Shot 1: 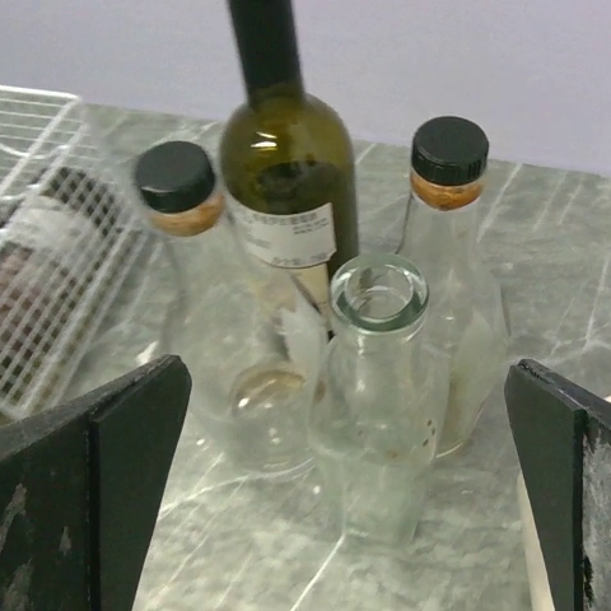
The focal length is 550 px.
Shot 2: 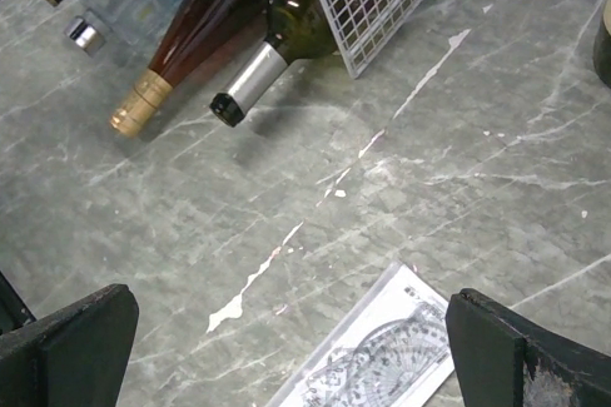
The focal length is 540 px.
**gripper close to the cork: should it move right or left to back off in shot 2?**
Right.

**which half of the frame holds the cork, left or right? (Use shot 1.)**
Right.

